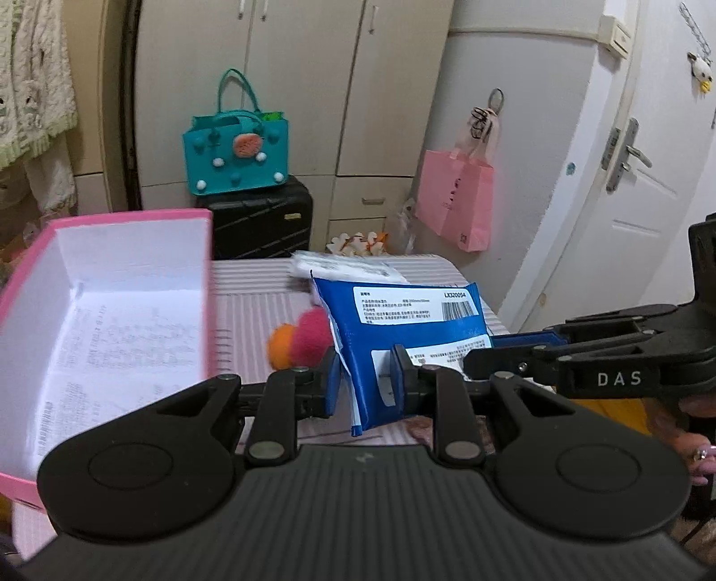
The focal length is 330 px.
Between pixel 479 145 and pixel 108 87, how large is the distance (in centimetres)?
130.0

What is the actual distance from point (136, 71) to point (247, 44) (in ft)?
1.186

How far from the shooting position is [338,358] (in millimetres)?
141

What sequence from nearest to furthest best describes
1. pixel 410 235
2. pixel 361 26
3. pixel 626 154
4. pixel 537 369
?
pixel 537 369, pixel 626 154, pixel 361 26, pixel 410 235

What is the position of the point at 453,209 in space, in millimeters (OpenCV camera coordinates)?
(291, -213, 1030)

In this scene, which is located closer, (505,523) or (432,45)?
(505,523)

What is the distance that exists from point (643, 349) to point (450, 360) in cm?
11.1

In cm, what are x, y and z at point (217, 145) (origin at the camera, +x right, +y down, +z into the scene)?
(-39.4, -35.8, 80.6)

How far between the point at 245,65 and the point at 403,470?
3.649 ft

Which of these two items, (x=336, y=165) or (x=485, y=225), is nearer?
(x=485, y=225)

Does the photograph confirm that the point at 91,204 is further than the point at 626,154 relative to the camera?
Yes

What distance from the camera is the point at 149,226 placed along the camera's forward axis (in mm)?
315

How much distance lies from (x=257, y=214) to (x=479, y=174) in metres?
0.655

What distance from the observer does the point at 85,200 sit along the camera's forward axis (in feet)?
3.054

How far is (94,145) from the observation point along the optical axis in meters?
0.843

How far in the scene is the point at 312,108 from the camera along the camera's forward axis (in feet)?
3.358

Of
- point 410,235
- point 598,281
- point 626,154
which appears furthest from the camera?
point 410,235

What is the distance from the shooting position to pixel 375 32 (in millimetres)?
921

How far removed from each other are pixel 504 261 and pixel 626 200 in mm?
470

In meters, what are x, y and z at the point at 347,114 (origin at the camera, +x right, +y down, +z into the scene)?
(-0.049, -0.574, 1.087)

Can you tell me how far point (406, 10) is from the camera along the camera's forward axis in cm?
89.7

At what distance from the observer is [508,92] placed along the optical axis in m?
0.833

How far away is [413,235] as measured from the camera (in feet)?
4.421
